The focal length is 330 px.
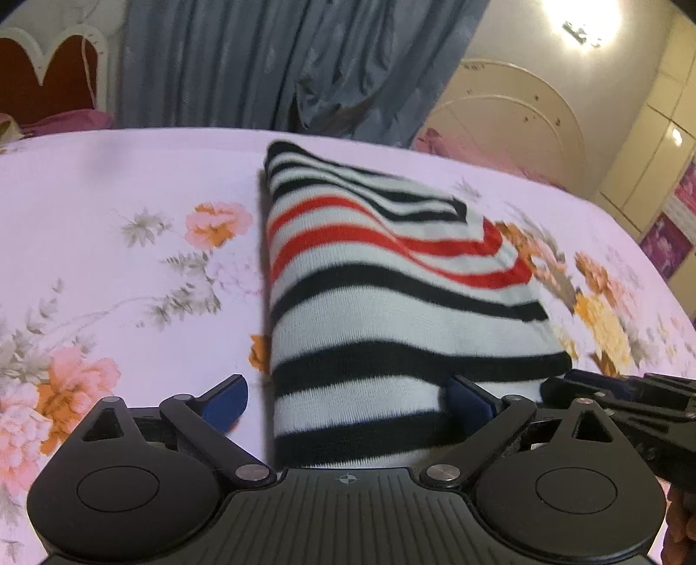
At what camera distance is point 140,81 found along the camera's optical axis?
3.028 feet

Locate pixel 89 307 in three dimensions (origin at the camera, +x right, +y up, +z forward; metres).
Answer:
(-0.174, -0.004, 0.169)

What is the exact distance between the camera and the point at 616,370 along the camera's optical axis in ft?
0.870

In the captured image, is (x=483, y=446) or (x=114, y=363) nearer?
(x=483, y=446)

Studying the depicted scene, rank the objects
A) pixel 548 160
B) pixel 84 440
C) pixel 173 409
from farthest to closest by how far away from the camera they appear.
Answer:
pixel 548 160
pixel 173 409
pixel 84 440

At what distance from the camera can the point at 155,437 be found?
8.2 centimetres

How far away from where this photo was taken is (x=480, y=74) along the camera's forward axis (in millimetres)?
1243

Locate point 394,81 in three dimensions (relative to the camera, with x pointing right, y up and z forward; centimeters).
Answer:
(20.3, 93.4, 114.5)

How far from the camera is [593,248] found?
45.7 cm

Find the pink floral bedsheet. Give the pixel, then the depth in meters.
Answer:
(109,244), 0.207 meters

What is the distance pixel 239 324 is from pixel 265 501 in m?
0.158

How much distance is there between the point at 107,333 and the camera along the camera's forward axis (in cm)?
16.4

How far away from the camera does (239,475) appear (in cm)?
6.1

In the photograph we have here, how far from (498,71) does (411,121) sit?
2.079ft

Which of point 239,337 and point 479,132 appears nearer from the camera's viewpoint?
point 239,337

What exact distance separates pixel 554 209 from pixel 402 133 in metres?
0.975

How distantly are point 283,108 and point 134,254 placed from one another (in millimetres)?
1301

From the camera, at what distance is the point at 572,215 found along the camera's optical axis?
527mm
